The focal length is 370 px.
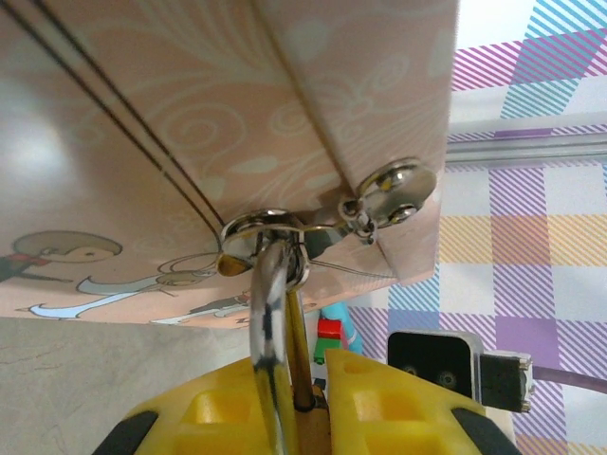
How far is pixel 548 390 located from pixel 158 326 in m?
0.621

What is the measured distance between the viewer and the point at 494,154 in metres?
0.671

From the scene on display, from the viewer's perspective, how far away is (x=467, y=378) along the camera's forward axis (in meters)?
0.170

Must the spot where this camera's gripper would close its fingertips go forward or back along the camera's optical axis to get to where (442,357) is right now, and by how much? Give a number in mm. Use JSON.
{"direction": "forward", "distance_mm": 83}

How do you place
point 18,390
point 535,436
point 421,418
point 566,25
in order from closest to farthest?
point 421,418 < point 18,390 < point 566,25 < point 535,436

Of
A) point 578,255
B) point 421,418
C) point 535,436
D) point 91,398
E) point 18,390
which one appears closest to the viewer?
point 421,418

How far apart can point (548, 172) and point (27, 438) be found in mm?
772

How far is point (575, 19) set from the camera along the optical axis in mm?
420

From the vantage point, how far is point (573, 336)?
578 mm

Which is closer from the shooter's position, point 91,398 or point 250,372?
point 250,372

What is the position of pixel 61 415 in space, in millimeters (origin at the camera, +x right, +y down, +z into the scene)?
(-97, 76, 150)

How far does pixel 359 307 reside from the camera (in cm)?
69.4

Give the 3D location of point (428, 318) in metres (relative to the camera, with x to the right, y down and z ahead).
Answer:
(0.229, 0.157, 0.653)

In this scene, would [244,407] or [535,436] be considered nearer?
[244,407]

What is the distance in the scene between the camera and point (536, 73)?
503 mm

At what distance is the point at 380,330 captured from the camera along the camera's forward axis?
0.671 meters

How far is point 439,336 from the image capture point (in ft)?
0.587

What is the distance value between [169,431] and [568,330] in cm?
70.1

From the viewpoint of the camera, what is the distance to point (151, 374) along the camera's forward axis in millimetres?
201

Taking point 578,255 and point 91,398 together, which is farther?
point 578,255

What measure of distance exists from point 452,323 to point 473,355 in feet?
1.689

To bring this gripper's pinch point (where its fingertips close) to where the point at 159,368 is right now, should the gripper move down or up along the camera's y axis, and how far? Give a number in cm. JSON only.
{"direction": "down", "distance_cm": 4.3}

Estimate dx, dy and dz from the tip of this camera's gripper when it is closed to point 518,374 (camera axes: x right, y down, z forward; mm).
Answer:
(97, 30, 71)

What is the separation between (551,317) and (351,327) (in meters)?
0.338

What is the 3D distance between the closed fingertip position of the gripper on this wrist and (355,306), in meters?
0.623

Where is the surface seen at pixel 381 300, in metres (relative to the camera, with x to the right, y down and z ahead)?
(0.154, 0.133, 0.685)
